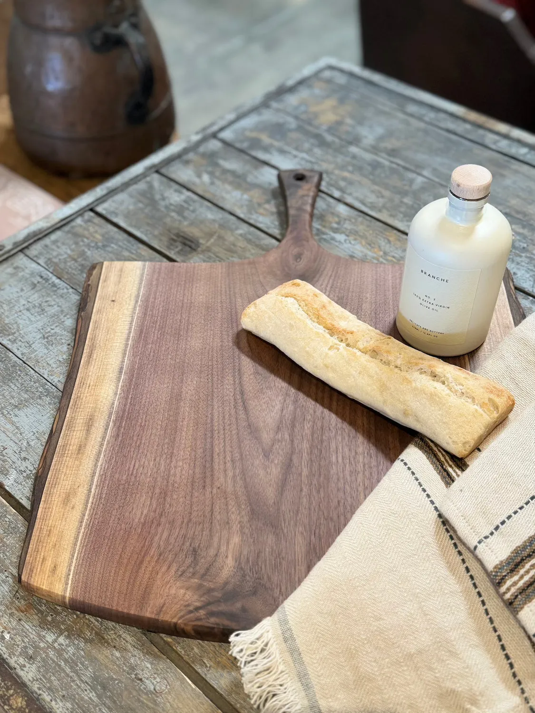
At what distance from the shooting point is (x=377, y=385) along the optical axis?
0.66 m

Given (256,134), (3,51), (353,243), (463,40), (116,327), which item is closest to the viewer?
(116,327)

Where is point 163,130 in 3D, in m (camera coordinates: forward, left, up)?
(1.71, 0.26, 0.56)

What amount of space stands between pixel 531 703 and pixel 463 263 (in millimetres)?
360

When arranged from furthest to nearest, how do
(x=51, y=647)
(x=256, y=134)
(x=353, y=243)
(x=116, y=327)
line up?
(x=256, y=134) → (x=353, y=243) → (x=116, y=327) → (x=51, y=647)

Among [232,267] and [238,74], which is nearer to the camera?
[232,267]

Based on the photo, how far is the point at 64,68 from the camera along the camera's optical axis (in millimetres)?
1476

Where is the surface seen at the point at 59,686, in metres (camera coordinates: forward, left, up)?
(0.55, 0.17, -0.26)

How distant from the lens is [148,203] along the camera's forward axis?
3.36 ft

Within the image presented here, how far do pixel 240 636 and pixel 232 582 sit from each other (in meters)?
0.05

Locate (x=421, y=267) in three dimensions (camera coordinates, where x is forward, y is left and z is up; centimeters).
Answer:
(66, -15, 8)

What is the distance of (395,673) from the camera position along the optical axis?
0.51 metres

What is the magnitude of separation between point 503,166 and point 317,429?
60 cm

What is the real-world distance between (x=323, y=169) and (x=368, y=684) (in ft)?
2.54

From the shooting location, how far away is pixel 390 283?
82 cm

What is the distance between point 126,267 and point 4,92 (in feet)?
5.50

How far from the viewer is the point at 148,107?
63.8 inches

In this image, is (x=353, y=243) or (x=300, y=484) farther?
(x=353, y=243)

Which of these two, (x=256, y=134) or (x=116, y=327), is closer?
(x=116, y=327)

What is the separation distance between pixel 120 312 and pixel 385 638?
0.46 m

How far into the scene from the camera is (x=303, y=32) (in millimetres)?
2859

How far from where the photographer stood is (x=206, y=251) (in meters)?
0.94

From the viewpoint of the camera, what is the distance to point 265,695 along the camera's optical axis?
514 millimetres
